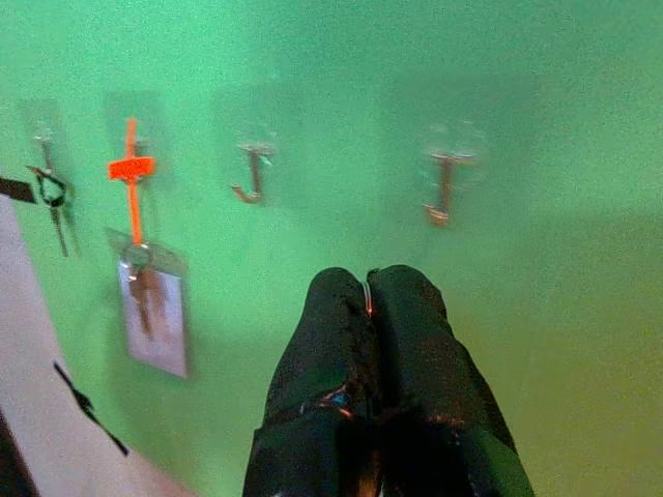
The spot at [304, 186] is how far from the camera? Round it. 19 centimetres
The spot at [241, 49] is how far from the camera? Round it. 18 centimetres
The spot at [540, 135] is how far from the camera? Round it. 13 centimetres
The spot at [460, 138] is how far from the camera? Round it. 15 centimetres
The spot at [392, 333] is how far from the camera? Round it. 7 centimetres
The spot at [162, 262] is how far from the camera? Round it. 27 centimetres
